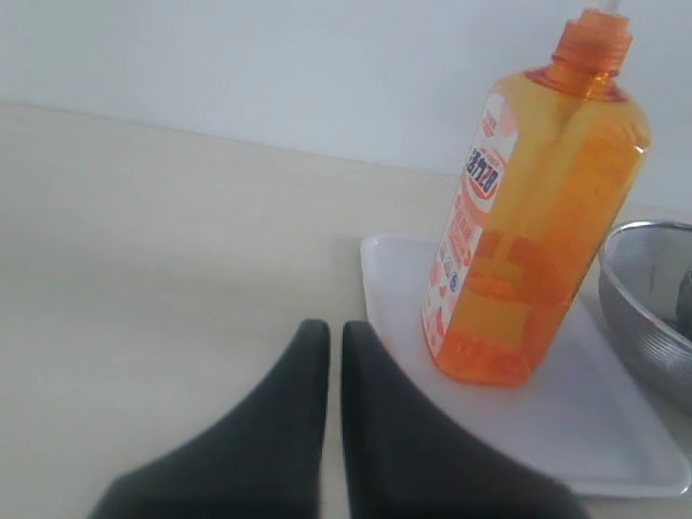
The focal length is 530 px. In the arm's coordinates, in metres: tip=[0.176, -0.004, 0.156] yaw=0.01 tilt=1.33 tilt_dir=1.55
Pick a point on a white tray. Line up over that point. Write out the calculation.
White tray: at (611, 438)
Where the gripper would land: below the image
Offset right in the image ≈ 0.200 m
Offset up in the image ≈ 0.133 m
Image right, in the arm's axes = (cos(yaw), sin(yaw)) = (cos(0.01), sin(0.01)) = (1.000, 0.010)
Image up, in the arm's axes = (-sin(yaw), cos(yaw)) = (-0.010, 1.000)
Move = offset right × image right + offset up × image up = 0.200 × (1.000, 0.010) + 0.133 × (-0.010, 1.000) = (0.199, 0.135) m
Target = tip + move = (0.176, -0.004) + (0.199, 0.135) = (0.375, 0.131) m
Length of the move = √(0.199² + 0.135²) = 0.240 m
Lined up before the move (within 0.02 m)? 0.240 ≥ 0.02, so no
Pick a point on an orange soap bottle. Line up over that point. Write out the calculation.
Orange soap bottle: at (535, 216)
Where the gripper would land: below the image
Offset right in the image ≈ 0.112 m
Offset up in the image ≈ 0.168 m
Image right, in the arm's axes = (cos(yaw), sin(yaw)) = (cos(0.01), sin(0.01)) = (1.000, 0.010)
Image up, in the arm's axes = (-sin(yaw), cos(yaw)) = (-0.010, 1.000)
Move = offset right × image right + offset up × image up = 0.112 × (1.000, 0.010) + 0.168 × (-0.010, 1.000) = (0.110, 0.169) m
Target = tip + move = (0.176, -0.004) + (0.110, 0.169) = (0.286, 0.165) m
Length of the move = √(0.110² + 0.169²) = 0.202 m
Lined up before the move (within 0.02 m)? 0.202 ≥ 0.02, so no
